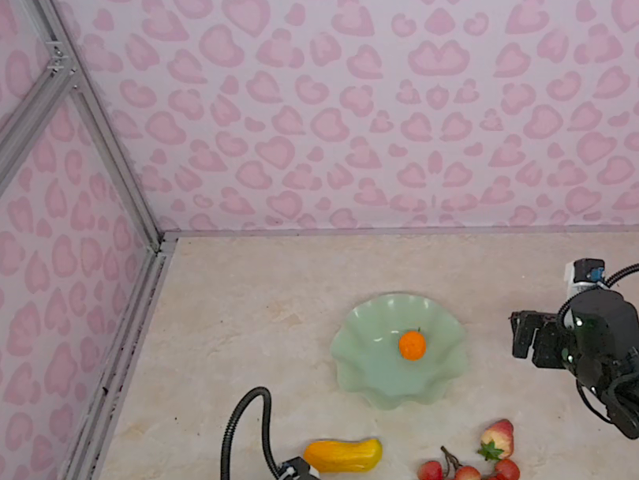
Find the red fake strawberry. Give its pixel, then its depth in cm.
(497, 439), 89.0 cm
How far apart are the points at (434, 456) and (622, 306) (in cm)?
43.2
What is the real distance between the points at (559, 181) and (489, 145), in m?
0.17
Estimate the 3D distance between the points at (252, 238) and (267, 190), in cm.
11.3
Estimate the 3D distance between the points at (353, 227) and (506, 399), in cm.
50.2
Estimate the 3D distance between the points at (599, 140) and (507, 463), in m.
0.62
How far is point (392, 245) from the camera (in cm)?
121.5
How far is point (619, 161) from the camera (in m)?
1.15
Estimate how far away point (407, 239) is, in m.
1.23
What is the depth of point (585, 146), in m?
1.12
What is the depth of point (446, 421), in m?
0.96
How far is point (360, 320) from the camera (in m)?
1.04
